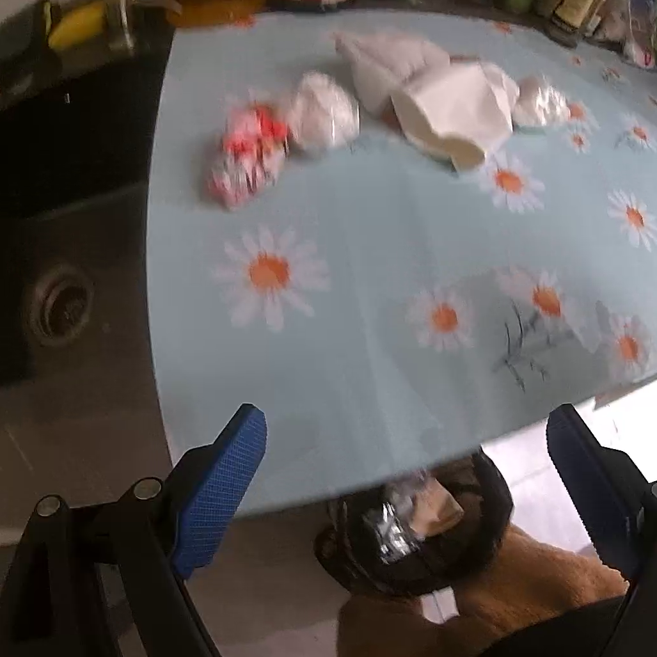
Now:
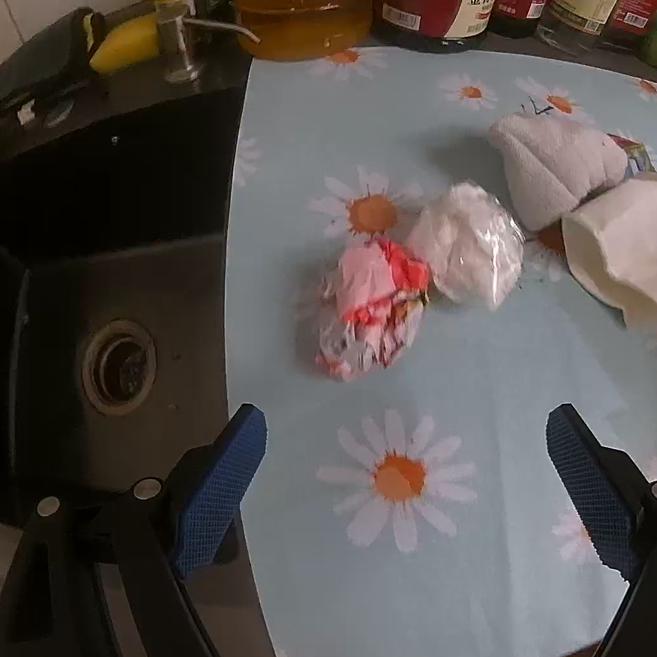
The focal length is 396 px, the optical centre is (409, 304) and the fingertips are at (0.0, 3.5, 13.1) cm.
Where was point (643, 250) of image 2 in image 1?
[464, 114]
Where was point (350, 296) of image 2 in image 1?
[230, 135]
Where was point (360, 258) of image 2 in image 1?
[238, 114]
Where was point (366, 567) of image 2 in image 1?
[244, 340]
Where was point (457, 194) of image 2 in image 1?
[306, 79]
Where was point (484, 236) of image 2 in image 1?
[323, 99]
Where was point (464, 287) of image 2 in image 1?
[313, 136]
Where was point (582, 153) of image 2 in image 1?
[404, 49]
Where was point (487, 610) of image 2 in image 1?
[348, 374]
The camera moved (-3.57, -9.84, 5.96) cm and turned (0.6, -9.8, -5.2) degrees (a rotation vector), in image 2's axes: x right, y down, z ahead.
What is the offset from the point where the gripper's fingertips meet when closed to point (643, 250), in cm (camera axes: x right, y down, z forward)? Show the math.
In image 1: (464, 114)
Lens distortion: too large to triangulate
Depth ≈ 19.1 cm
Right of the camera ≈ 13.0 cm
Down from the camera ≈ -3.0 cm
From the fingertips = (right, down, depth) − fingertips = (13.0, -3.0, 19.1) − (0.0, 3.5, 13.1) = (13.0, -6.5, 6.0) cm
Between the fingers? no
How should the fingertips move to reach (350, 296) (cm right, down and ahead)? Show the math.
In image 1: (230, 135)
Lens distortion: too large to triangulate
Depth ≈ 15.0 cm
Right of the camera = (x − centre x) × depth ÷ focal length = (350 − 409) × 15.0 ÷ 396 = -2.2 cm
Down from the camera = (y − centre y) × depth ÷ focal length = (296 − 304) × 15.0 ÷ 396 = -0.3 cm
From the fingertips = (right, down, depth) − fingertips = (-2.2, -0.3, 15.0) − (0.0, 3.5, 13.1) = (-2.2, -3.8, 1.9) cm
Between the fingers? no
